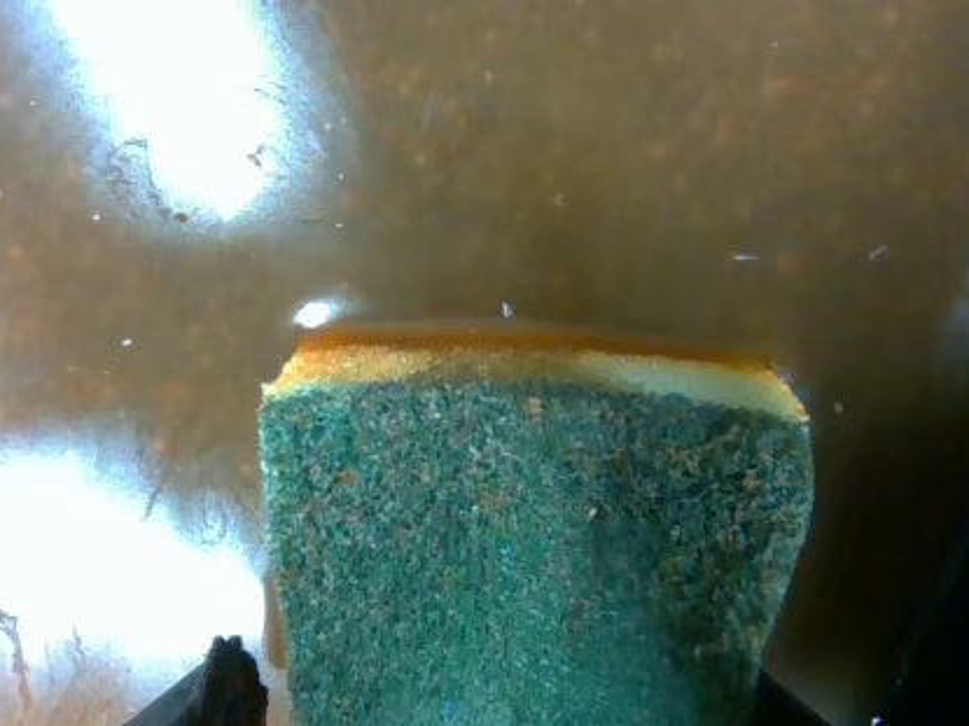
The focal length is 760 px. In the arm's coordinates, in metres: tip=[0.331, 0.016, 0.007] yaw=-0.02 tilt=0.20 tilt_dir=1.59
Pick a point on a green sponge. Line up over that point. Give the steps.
Green sponge: at (535, 594)
Spot straight below the gripper: (469, 690)
Offset right in the image ≈ 0.007 m
Offset up in the image ≈ 0.020 m
Image right, in the arm's axes = (cos(yaw), sin(yaw)) = (cos(-0.02), sin(-0.02)) = (1.000, -0.020)
Image up, in the arm's axes = (-sin(yaw), cos(yaw)) = (0.020, 1.000)
Move = offset right * image right + offset up * image up = 0.007 * (1.000, -0.020) + 0.020 * (0.020, 1.000) = (0.007, 0.020) m
Goal = tip + move = (0.331, 0.016) + (0.007, 0.020) = (0.338, 0.036) m
Distance to move = sqrt(0.007^2 + 0.020^2) = 0.021 m
Lined up to begin with (within 0.02 m)? 0.021 >= 0.02, so no
